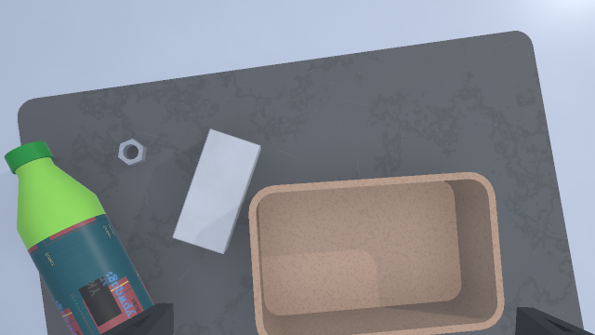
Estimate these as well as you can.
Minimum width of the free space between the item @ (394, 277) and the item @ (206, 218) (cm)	0.8
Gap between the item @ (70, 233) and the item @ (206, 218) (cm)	3.9
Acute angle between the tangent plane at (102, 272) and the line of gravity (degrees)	51
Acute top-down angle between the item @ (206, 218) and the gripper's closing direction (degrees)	72
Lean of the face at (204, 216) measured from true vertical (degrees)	90
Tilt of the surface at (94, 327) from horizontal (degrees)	3
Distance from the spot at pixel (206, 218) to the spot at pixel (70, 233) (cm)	9.6
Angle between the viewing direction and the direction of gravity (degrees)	4
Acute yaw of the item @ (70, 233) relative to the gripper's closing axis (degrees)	61
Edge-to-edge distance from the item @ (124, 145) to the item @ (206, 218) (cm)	4.9
